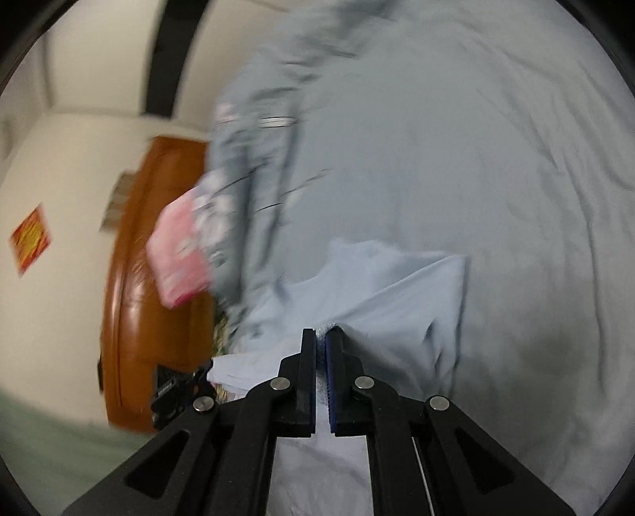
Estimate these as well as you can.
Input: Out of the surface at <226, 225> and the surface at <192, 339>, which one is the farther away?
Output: The more distant is the surface at <192, 339>.
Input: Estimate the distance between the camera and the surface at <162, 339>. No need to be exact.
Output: Its depth is about 98 cm.
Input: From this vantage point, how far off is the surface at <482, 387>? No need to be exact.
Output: 12 cm from the camera.
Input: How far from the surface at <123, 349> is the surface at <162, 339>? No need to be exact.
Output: Looks like 23 cm.
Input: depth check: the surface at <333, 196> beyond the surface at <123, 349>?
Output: Nope.
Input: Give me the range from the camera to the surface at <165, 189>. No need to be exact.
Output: It's about 113 cm away.
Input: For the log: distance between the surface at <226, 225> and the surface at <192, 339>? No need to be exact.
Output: ~83 cm
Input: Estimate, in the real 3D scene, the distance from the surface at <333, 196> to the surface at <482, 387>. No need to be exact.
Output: Roughly 28 cm.
